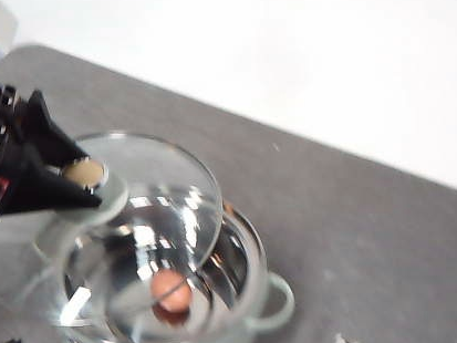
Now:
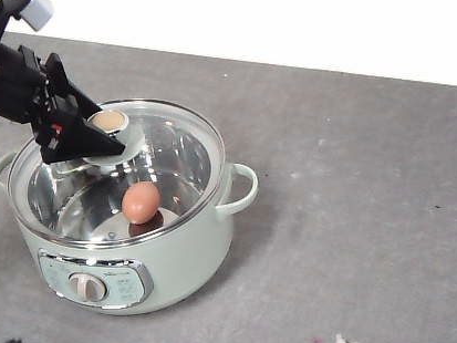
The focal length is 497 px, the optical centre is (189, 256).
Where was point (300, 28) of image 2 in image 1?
[359, 116]
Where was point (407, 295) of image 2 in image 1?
out of view
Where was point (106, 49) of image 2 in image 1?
[162, 93]
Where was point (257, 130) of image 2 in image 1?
[297, 215]
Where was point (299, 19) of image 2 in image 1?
[359, 108]
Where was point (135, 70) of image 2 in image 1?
[187, 123]
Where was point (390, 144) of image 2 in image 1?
[429, 259]
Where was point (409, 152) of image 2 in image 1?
[447, 272]
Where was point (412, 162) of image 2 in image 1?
[448, 284]
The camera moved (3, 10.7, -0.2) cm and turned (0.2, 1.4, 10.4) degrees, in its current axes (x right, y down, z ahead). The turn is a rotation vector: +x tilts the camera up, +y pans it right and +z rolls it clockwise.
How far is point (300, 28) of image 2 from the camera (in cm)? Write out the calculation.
Same point in image 1: (359, 116)
Lens distortion: small
Without the rotation = (359, 116) rotated by (-0.2, -1.4, -10.4) degrees = (318, 92)
Disparity in y = 92 - 28 = 64 px
Pixels from centre = 92 - 256 = -164 px
Depth = (focal length * move down - pixels from centre * move ahead) / disparity = (497 * 10.7 - (-164) * (-0.2)) / 64 = (5317.9 - 32.8) / 64 = 5285.1 / 64 = 82.6 cm
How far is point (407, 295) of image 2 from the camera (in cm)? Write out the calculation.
Same point in image 1: out of view, so can't triangulate
Estimated depth: about 55.6 cm
